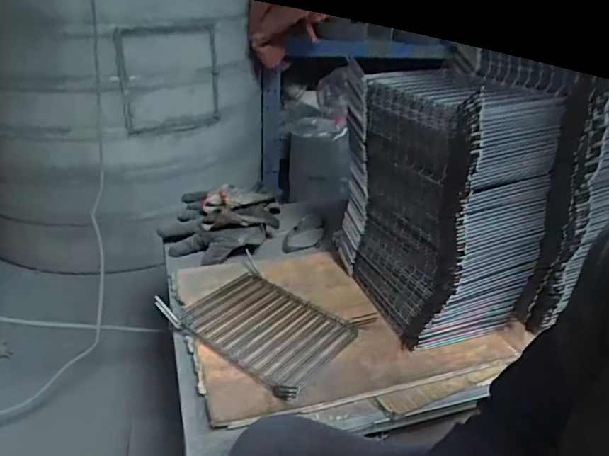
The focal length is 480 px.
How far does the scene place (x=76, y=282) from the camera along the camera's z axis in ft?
5.403

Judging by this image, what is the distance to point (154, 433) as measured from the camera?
1131mm

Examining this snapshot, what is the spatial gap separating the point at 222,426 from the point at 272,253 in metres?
0.434

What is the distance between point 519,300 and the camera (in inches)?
32.31

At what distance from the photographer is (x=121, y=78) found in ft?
4.402

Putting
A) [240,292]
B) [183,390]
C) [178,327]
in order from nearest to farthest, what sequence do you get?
1. [183,390]
2. [178,327]
3. [240,292]

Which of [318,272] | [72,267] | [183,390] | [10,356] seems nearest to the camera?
[183,390]

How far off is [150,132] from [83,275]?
562 millimetres

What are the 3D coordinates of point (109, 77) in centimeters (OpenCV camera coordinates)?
(-53.5, -41.2, 131.3)

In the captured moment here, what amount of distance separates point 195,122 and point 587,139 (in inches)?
47.97

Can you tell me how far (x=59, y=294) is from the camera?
1631mm

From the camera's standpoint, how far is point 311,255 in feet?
3.405

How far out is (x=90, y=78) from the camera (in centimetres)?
129.7

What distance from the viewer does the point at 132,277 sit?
5.574 feet

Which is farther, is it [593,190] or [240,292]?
[240,292]

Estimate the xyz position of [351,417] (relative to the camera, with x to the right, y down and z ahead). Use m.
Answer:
(0.066, 0.266, 0.673)

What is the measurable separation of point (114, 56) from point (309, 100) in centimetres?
174.8

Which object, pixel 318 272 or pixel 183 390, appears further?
pixel 318 272

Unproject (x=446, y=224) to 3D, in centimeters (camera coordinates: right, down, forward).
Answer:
(20.3, -0.5, 68.7)

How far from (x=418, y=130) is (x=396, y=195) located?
0.117 m

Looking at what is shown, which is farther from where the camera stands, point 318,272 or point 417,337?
point 318,272

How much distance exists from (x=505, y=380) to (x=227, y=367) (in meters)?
0.403

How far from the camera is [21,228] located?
158.7cm
